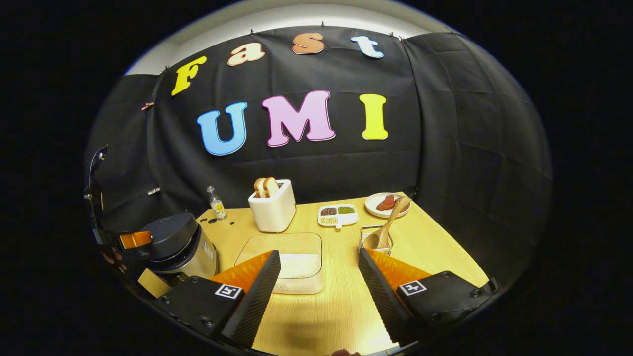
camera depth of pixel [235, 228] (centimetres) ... 60.3
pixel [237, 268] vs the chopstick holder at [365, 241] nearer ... pixel [237, 268]
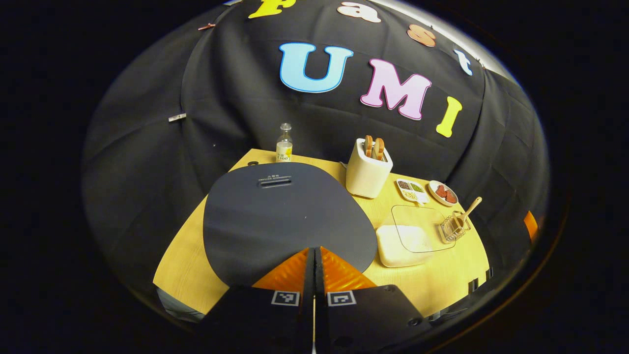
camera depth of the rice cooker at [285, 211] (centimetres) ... 19.2
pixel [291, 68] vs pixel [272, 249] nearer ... pixel [272, 249]
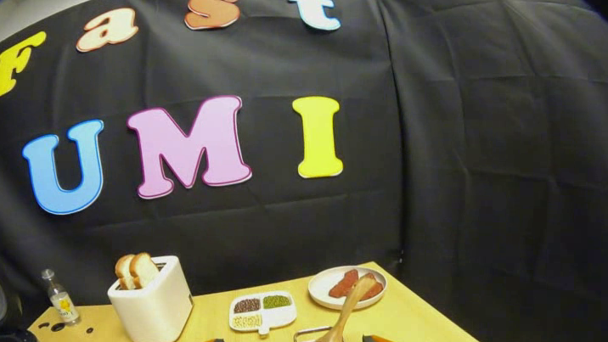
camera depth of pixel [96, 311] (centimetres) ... 53.2
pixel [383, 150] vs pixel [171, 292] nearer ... pixel [171, 292]
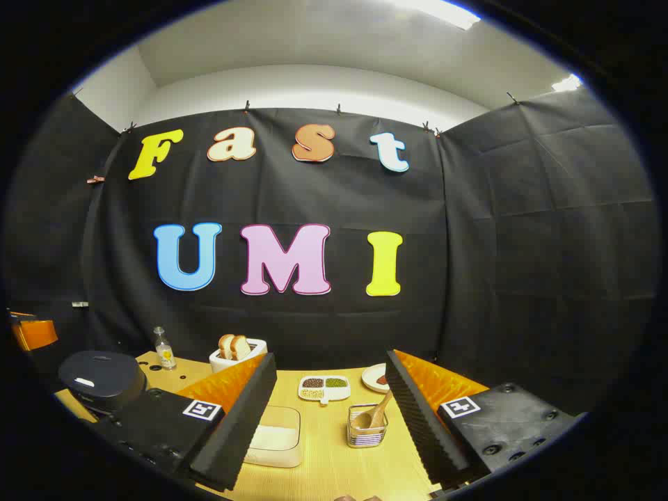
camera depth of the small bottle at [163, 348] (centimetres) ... 52.3
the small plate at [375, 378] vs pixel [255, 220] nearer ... small plate at [375, 378]
